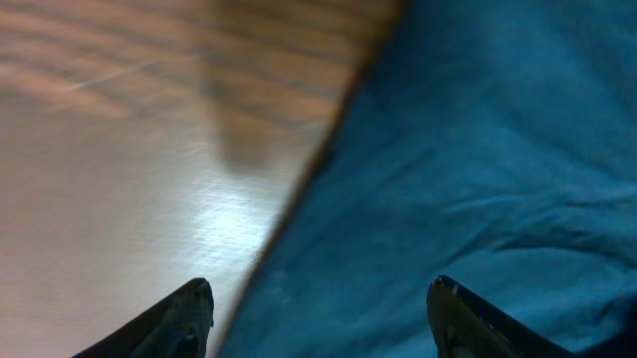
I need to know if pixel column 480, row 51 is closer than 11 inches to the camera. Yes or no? Yes.
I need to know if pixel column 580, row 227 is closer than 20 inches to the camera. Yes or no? Yes.
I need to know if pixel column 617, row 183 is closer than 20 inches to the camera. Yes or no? Yes.
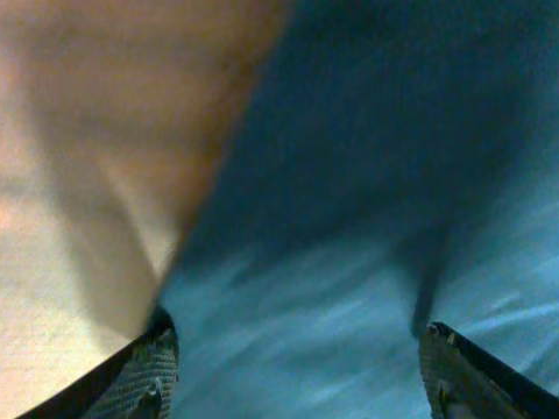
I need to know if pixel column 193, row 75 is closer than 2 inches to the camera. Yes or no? No.
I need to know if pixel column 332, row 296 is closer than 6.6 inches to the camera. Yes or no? Yes.
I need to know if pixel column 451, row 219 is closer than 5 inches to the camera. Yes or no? Yes.
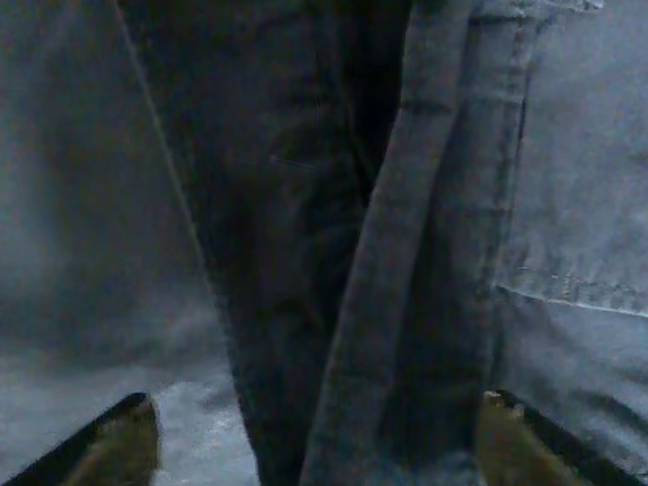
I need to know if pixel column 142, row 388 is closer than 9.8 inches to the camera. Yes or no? Yes.
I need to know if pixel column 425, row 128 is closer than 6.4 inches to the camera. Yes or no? Yes.
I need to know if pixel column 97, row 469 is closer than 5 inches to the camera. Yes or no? Yes.
